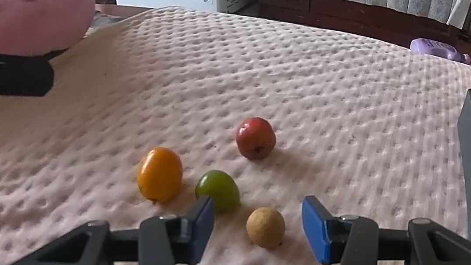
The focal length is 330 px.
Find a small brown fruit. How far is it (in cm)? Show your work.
Pixel: (265, 227)
Opposite edges: (245, 228), (285, 228)
Apparent size = 285 - 245 = 40 px
True size ≈ 2.4 cm
Depth = focal length · true size / apparent size = 330 · 2.4 / 40 = 19.8 cm
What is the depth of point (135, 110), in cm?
30.8
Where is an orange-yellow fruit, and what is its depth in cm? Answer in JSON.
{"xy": [159, 175], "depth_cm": 20.8}
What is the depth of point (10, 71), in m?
0.12
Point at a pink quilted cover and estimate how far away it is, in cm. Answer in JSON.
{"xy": [296, 82], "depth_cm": 35.3}
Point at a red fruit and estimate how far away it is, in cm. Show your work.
Pixel: (255, 138)
Opposite edges: (249, 118), (262, 159)
Apparent size = √((262 - 249)² + (159 - 118)²) = 43 px
True size ≈ 3.3 cm
Depth = focal length · true size / apparent size = 330 · 3.3 / 43 = 25.3 cm
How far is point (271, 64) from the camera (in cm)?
38.8
